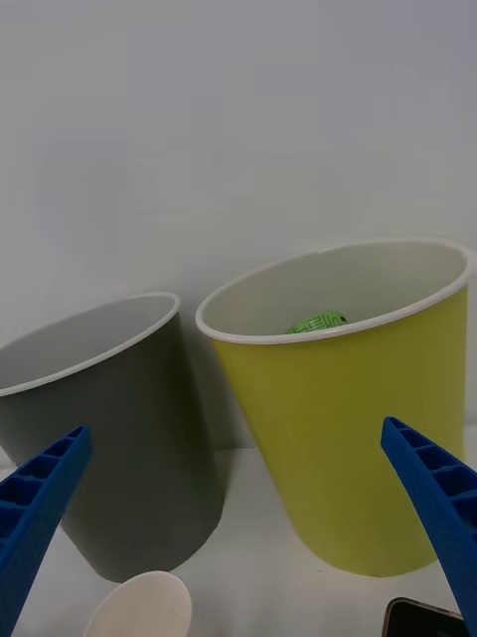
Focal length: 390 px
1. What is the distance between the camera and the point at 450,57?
Approximately 30.8cm.
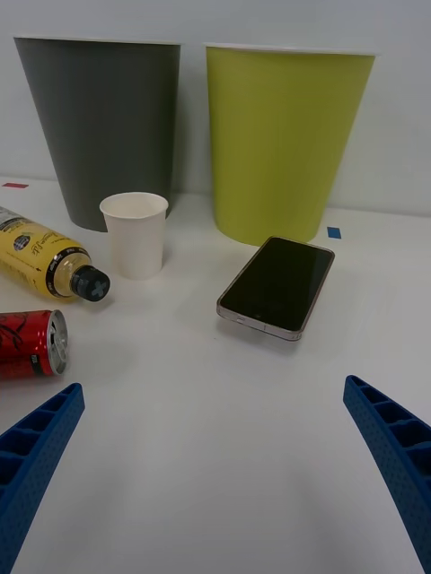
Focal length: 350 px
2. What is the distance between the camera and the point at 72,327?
Approximately 33.6cm.
